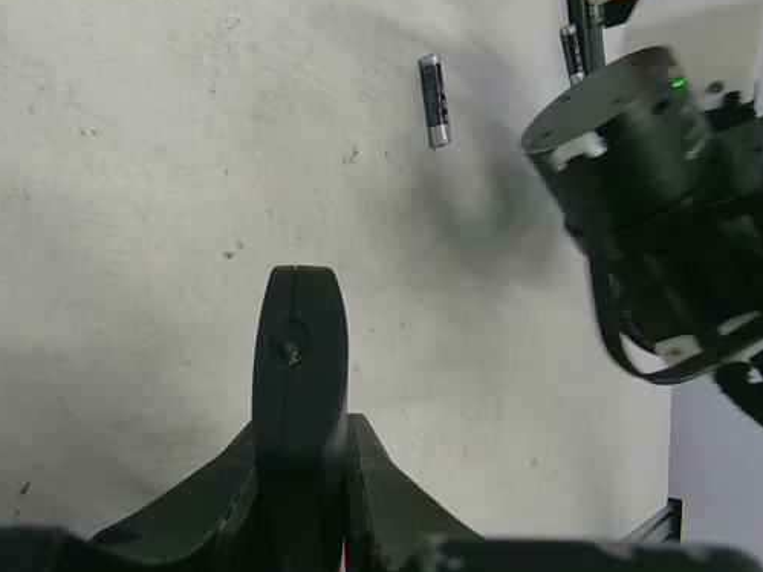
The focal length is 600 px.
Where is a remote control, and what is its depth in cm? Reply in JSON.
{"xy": [303, 424], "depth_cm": 8.2}
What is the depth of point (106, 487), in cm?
17.7
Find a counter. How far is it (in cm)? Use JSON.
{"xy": [80, 210], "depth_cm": 16.8}
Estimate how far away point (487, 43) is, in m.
0.348
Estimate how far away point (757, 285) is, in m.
0.211
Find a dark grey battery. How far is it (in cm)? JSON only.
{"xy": [433, 104], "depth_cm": 29.6}
